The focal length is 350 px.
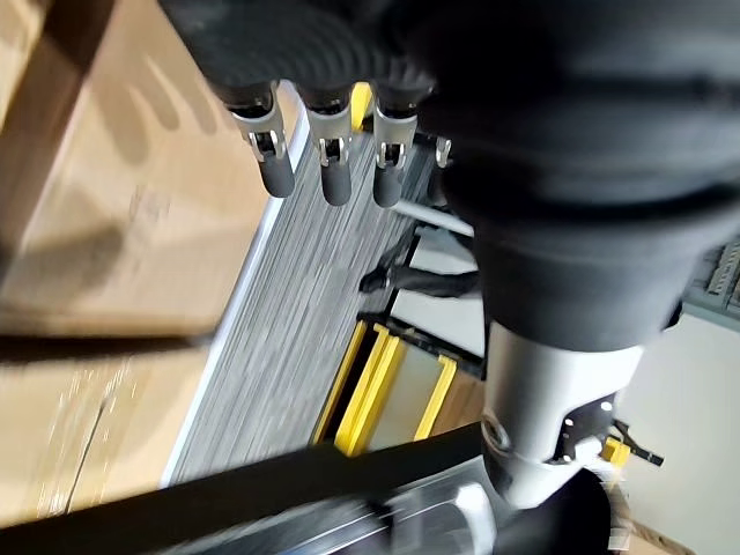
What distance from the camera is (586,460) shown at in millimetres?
84

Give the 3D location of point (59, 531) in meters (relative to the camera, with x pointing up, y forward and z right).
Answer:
(-0.079, 0.111, -0.104)

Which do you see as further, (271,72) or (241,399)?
(241,399)

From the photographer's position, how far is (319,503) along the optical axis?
139 mm

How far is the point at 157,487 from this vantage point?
0.323 feet

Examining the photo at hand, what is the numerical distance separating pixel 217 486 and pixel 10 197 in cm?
13.4

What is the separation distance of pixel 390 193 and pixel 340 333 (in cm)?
129.7

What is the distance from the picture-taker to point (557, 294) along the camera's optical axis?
2.49 inches

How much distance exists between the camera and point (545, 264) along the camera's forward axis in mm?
61

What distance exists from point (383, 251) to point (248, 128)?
1367 mm

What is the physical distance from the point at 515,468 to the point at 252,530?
9.5cm

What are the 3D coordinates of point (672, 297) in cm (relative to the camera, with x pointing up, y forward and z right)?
(-0.2, 6.1, 5.1)

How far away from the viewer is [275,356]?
1.078m

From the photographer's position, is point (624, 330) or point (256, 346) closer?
point (624, 330)

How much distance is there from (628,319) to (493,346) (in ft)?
0.090

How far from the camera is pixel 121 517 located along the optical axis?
3.37 inches

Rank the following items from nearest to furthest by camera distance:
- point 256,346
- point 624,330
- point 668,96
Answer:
point 668,96 < point 624,330 < point 256,346

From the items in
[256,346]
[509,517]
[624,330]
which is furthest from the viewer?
[256,346]

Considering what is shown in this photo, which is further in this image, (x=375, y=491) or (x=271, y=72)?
(x=375, y=491)

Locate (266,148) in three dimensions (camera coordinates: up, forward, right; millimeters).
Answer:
(54, 136, -44)

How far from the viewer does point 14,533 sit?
0.106m

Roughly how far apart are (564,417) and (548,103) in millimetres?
65

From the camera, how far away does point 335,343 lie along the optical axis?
1.434 metres
